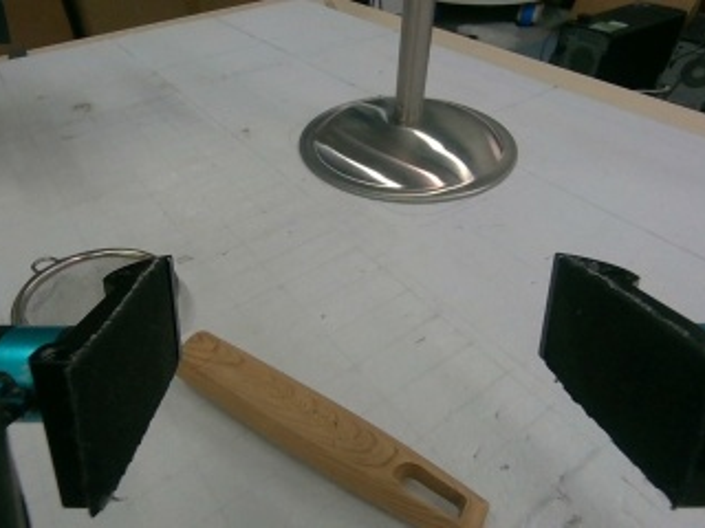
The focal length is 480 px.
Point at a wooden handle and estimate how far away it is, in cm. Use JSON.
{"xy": [318, 423], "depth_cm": 16.0}
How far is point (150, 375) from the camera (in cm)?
8.2
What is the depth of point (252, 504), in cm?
15.9
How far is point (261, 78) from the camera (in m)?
0.435
